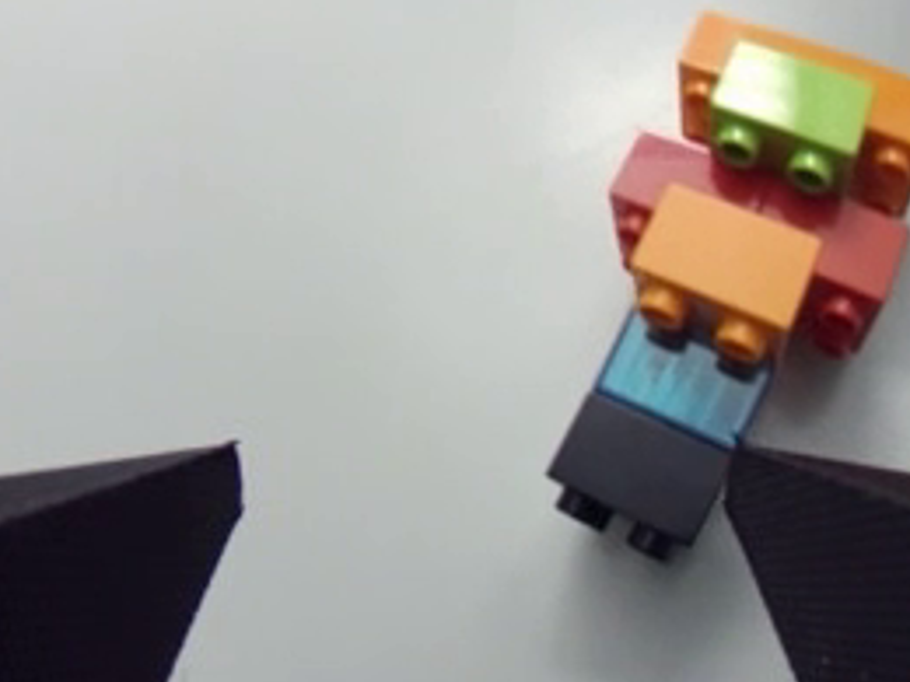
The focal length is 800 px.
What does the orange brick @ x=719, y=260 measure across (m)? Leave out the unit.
0.021
